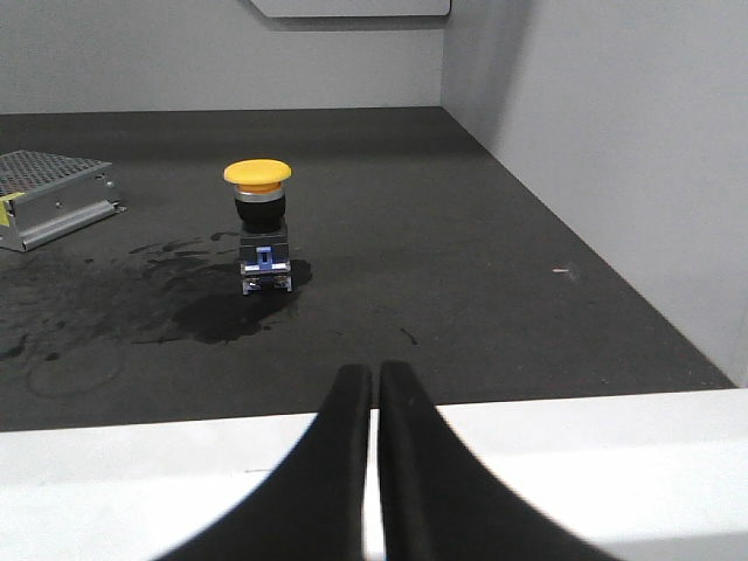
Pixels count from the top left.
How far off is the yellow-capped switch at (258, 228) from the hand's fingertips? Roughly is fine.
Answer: Measured from the fingertips, the yellow-capped switch at (258, 228) is 24 cm away.
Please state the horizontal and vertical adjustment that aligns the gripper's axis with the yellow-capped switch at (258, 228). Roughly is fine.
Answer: To center the yellow-capped switch at (258, 228) on the tool axis, the gripper moves 6 cm left and 3 cm down.
